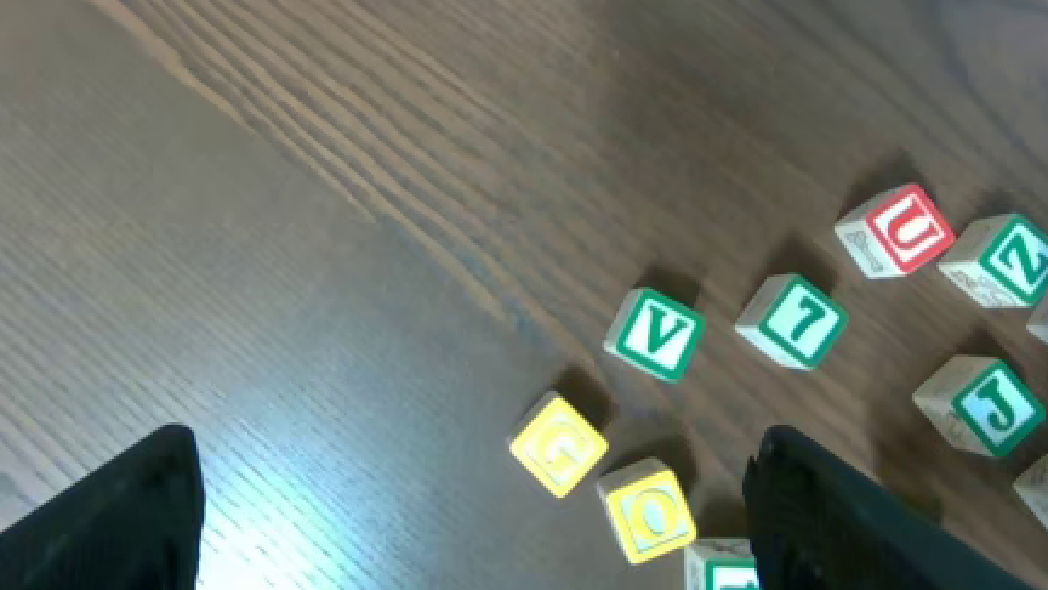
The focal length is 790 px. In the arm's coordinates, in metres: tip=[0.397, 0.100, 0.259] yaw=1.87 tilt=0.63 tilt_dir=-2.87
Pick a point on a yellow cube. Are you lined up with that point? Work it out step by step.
Yellow cube: pixel (556, 445)
Going straight down, the gripper lands at: (452, 373)
Offset right in the picture ≈ 0.043 m
Offset up in the picture ≈ -0.027 m
Picture right, in the arm's axes = (cos(yaw), sin(yaw)) = (cos(1.87), sin(1.87)) = (-0.295, 0.956)
Picture up, in the arm's axes = (-sin(yaw), cos(yaw)) = (-0.956, -0.295)
Move = offset right × picture right + offset up × picture up = 0.043 × (-0.295, 0.956) + (-0.027) × (-0.956, -0.295) = (0.013, 0.049) m
New position = tip + move = (0.397, 0.100) + (0.013, 0.049) = (0.410, 0.149) m
Length of the move = √(0.013² + 0.049²) = 0.051 m
Lined up (within 0.02 m)? 0.051 ≥ 0.02, so no
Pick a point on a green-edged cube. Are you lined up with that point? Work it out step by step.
Green-edged cube: pixel (794, 319)
Going straight down, the gripper lands at: (452, 373)
Offset right in the picture ≈ 0.144 m
Offset up in the picture ≈ 0.025 m
Picture right, in the arm's axes = (cos(yaw), sin(yaw)) = (cos(1.87), sin(1.87)) = (-0.295, 0.956)
Picture up, in the arm's axes = (-sin(yaw), cos(yaw)) = (-0.956, -0.295)
Move = offset right × picture right + offset up × picture up = 0.144 × (-0.295, 0.956) + 0.025 × (-0.956, -0.295) = (-0.066, 0.130) m
New position = tip + move = (0.397, 0.100) + (-0.066, 0.130) = (0.331, 0.230) m
Length of the move = √((-0.066)² + 0.130²) = 0.146 m
Lined up (within 0.02 m)? 0.146 ≥ 0.02, so no
